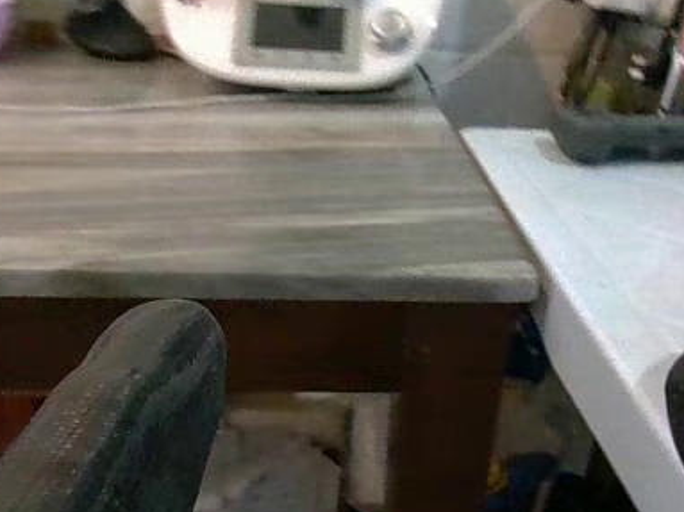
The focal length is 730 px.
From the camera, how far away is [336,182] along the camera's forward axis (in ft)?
1.645

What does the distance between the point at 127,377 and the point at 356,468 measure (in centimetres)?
89.7

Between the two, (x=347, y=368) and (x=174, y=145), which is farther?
(x=174, y=145)

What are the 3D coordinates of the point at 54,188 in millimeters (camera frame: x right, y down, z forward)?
(-180, -42, 475)

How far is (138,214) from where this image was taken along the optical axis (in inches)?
17.25

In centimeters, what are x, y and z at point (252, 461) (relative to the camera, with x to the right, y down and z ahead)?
(-11.1, 25.6, 89.5)

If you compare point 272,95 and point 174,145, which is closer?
point 174,145

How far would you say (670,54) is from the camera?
2.161 feet

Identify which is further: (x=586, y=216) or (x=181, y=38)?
(x=181, y=38)

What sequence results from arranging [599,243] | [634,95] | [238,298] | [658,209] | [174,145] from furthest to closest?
1. [634,95]
2. [174,145]
3. [658,209]
4. [599,243]
5. [238,298]

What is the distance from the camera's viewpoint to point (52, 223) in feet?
1.382

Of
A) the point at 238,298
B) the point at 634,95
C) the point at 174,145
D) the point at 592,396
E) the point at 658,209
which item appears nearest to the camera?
the point at 592,396

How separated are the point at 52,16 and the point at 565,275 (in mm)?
778

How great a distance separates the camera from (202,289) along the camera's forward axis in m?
0.369

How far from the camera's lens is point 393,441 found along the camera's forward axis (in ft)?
1.509

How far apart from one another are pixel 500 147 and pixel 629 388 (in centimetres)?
37.7

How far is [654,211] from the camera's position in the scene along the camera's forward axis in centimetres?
47.9

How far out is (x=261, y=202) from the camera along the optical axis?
18.23 inches

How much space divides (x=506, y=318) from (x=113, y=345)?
31.7 cm

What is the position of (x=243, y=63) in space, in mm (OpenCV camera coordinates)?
(-92, -183, 714)

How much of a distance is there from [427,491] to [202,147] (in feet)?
1.009

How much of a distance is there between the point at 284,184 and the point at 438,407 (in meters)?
0.182

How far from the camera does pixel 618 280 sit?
376mm
